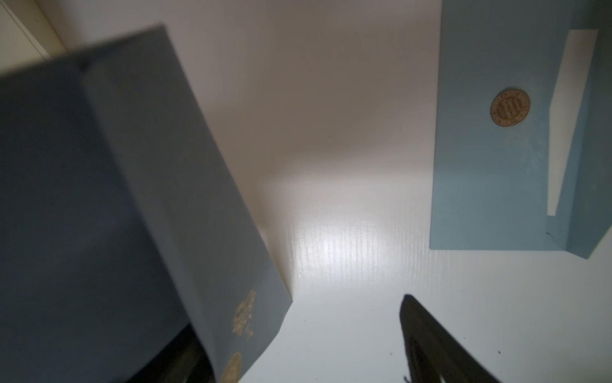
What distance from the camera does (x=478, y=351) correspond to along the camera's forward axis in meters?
0.210

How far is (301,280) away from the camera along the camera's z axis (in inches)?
8.28

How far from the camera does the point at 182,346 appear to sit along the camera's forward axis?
2.74 inches

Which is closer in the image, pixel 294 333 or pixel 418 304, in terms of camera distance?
pixel 418 304

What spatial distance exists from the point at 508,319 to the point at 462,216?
0.353 ft

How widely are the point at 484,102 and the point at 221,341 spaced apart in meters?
0.234

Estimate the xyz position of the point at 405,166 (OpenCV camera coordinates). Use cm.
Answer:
(8.3, -1.8, 18.7)

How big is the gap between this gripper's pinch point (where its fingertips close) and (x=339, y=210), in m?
0.110

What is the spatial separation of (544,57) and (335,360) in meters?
0.309

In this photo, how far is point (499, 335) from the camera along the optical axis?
20.6cm

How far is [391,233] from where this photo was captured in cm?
19.7

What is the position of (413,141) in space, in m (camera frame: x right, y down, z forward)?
(0.088, -0.037, 0.184)

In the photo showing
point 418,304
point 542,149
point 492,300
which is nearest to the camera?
point 418,304

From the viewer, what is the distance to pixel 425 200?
0.625 ft

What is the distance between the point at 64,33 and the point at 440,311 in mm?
417

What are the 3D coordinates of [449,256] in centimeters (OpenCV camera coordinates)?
(12.7, 5.9, 19.7)

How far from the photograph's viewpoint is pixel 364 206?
19.5 centimetres

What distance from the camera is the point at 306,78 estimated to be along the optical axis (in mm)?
182

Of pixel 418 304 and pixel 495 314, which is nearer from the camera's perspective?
pixel 418 304

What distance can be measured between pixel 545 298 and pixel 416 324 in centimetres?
21.1

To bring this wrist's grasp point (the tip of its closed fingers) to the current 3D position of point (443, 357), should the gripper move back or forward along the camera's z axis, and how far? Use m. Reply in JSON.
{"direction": "back", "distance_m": 0.027}

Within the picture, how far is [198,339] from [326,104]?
0.168 meters

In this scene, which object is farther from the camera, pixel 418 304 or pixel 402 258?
pixel 402 258

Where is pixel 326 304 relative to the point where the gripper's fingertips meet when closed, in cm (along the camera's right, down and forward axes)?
(1.5, 5.8, 11.8)

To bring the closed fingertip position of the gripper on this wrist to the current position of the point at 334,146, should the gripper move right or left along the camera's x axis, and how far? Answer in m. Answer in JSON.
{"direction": "right", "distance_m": 0.021}

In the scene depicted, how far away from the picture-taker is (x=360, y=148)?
0.188m

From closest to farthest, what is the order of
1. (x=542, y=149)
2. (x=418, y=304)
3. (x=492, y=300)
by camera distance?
(x=418, y=304)
(x=542, y=149)
(x=492, y=300)
